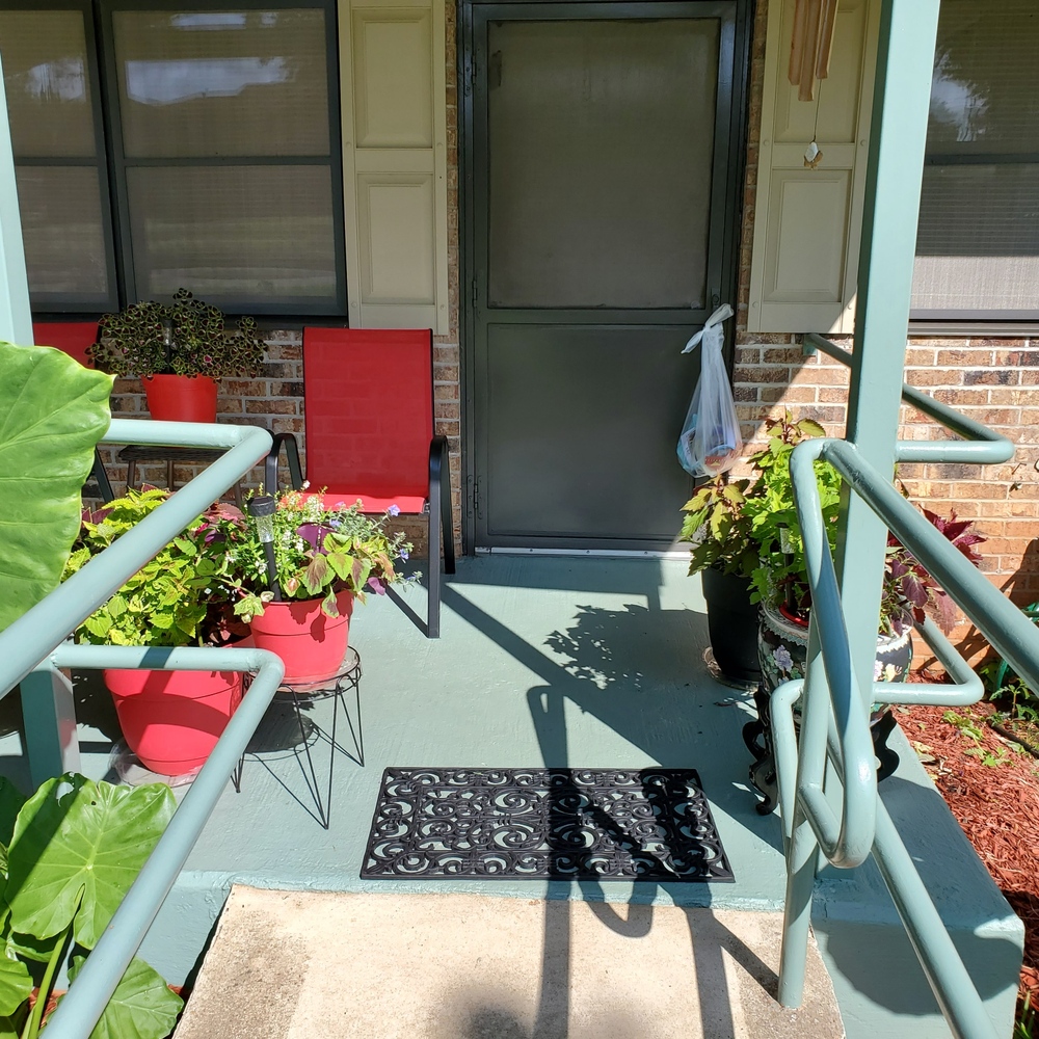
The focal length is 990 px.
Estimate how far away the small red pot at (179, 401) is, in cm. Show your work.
Edge pixels: (141, 383), (218, 386)
Physical size ≈ 27.4 cm
Size in pixels = √((218 − 141)² + (386 − 383)²) = 77 px
Depth = focal length × physical size ÷ size in pixels = 990 × 27.4 ÷ 77 = 352.3 cm
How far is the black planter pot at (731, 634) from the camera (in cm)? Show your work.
Edge pixels: (726, 574), (742, 686)
Physical size ≈ 32.9 cm
Size in pixels = √((742 − 726)² + (686 − 574)²) = 113 px
Depth = focal length × physical size ÷ size in pixels = 990 × 32.9 ÷ 113 = 288.2 cm
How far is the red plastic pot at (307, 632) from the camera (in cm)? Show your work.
Edge pixels: (249, 627), (349, 627)
Physical size ≈ 24.1 cm
Size in pixels = 349 − 249 = 100 px
Depth = focal length × physical size ÷ size in pixels = 990 × 24.1 ÷ 100 = 238.6 cm
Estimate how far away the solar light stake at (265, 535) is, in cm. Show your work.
Edge pixels: (267, 494), (275, 601)
Physical size ≈ 24.2 cm
Size in pixels = √((275 − 267)² + (601 − 494)²) = 107 px
Depth = focal length × physical size ÷ size in pixels = 990 × 24.2 ÷ 107 = 223.9 cm
